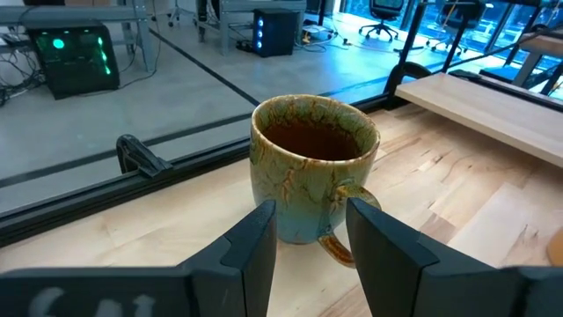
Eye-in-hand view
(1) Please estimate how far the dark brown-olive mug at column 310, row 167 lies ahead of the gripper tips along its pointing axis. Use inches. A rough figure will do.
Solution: ~3 inches.
